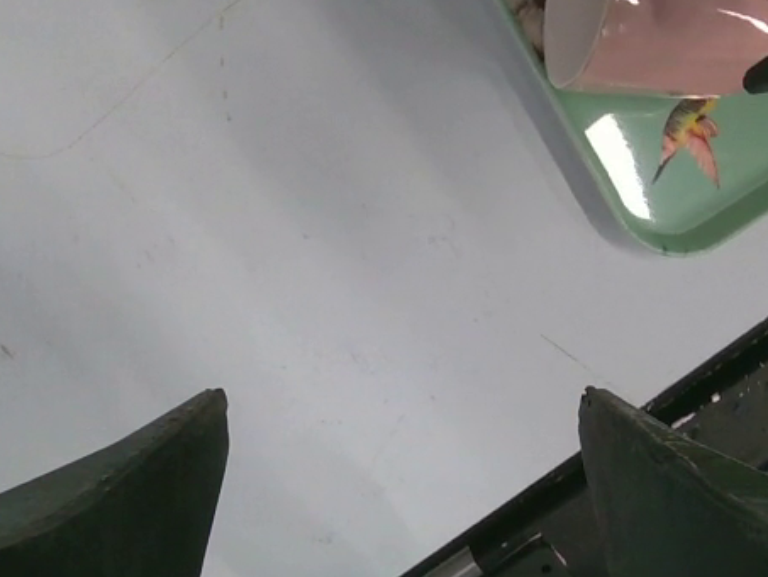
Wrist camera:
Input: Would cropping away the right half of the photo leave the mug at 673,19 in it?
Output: no
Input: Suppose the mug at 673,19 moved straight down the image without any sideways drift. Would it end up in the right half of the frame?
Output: yes
